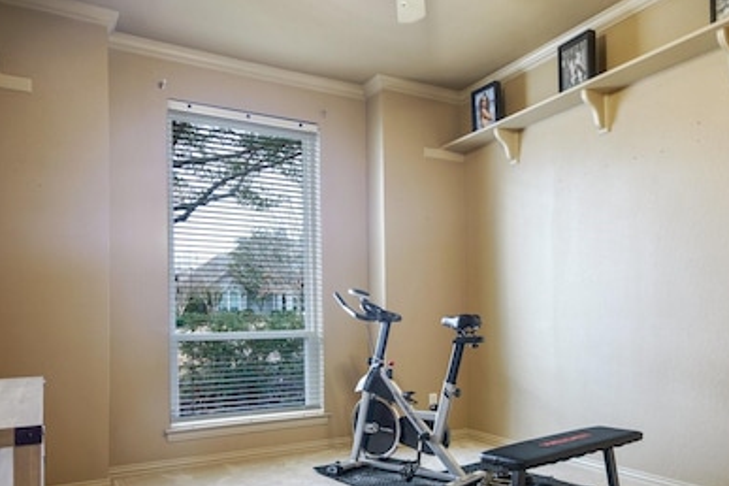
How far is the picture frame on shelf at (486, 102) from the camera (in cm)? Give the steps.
Opposite edges: (487, 83), (486, 126)
Physical size ≈ 34.5 cm
Apparent size = √((487 − 486)² + (126 − 83)²) = 43 px
Focal length ≈ 590 px
Distance = focal length × physical size ÷ apparent size = 590 × 34.5 ÷ 43 = 473.4 cm
